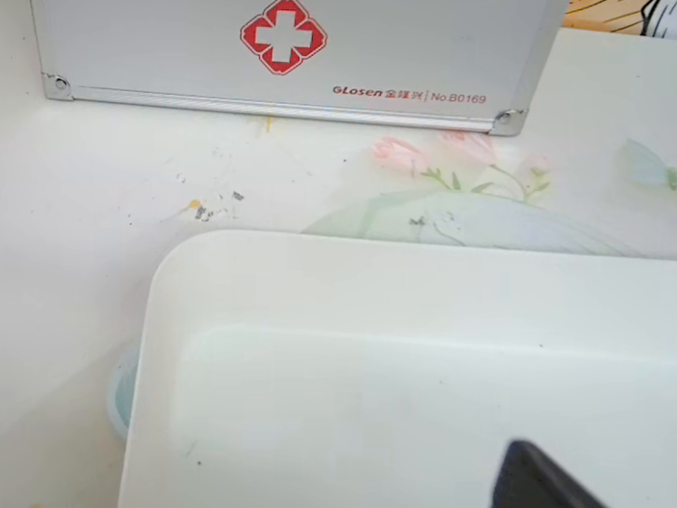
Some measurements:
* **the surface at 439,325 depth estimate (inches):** 9.4
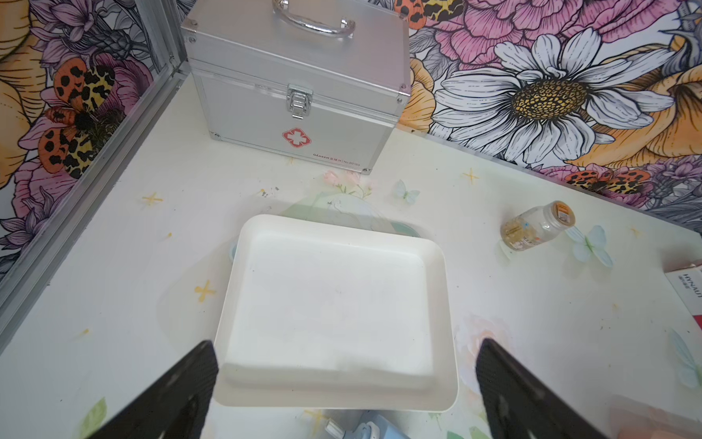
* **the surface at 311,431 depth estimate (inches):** 11.4
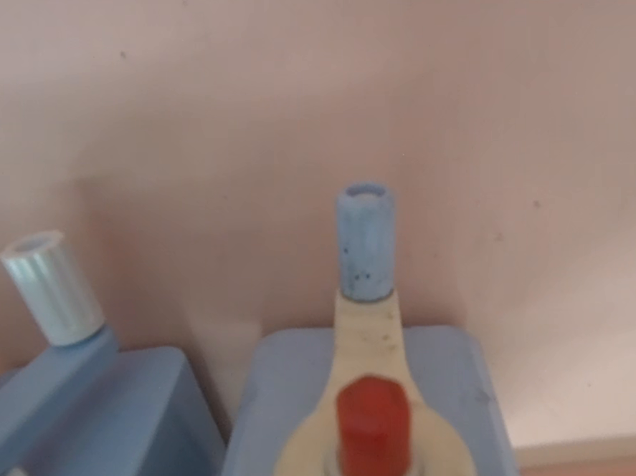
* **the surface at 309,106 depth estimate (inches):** 3.9
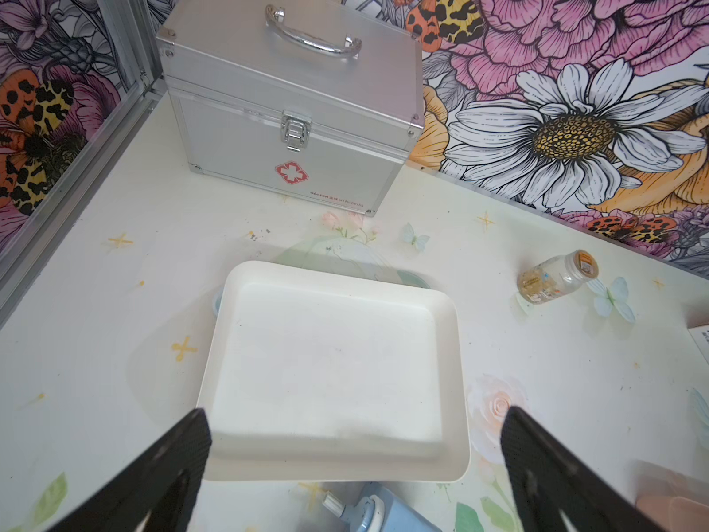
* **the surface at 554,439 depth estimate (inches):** 3.1
